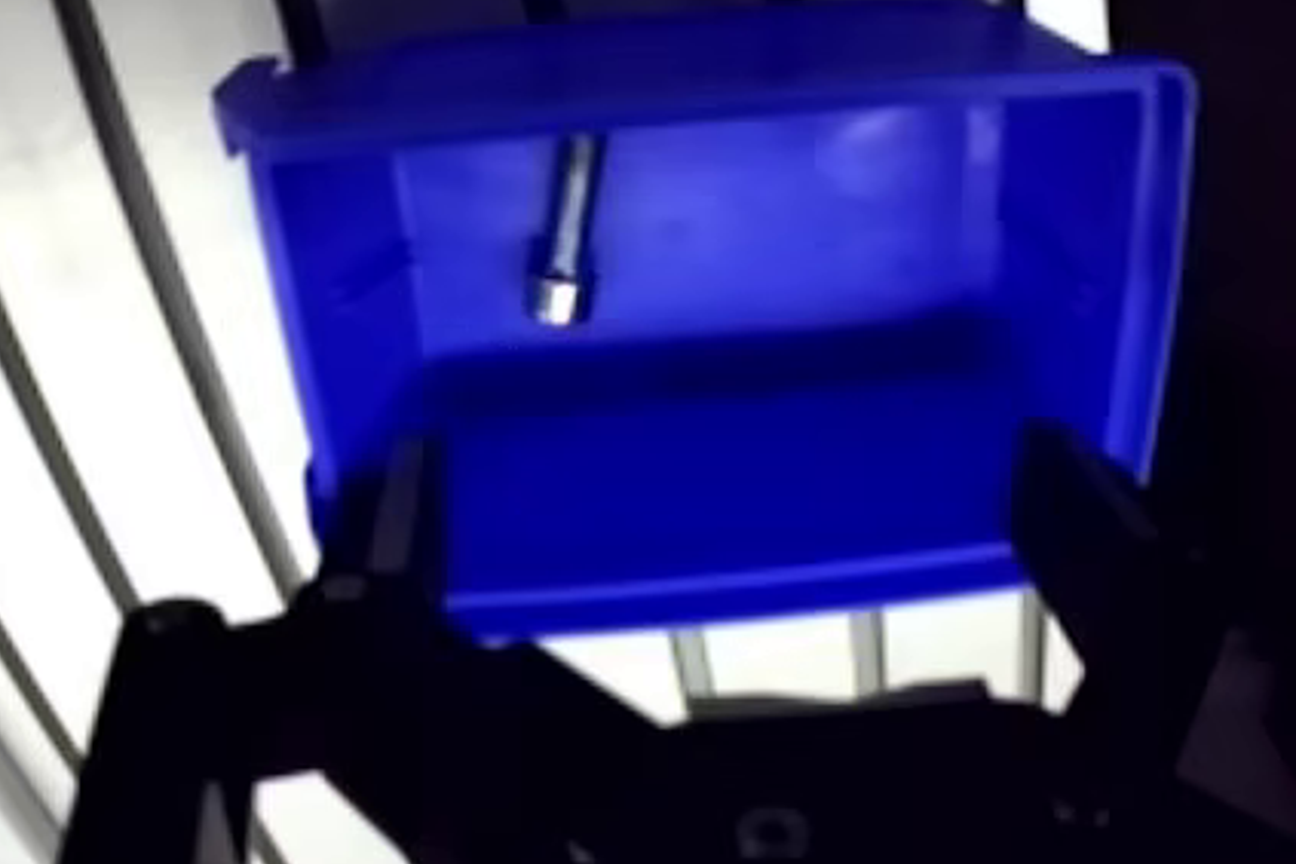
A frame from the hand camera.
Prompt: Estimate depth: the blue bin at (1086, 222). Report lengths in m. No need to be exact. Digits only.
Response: 0.21

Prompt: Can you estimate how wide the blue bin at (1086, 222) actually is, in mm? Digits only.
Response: 114

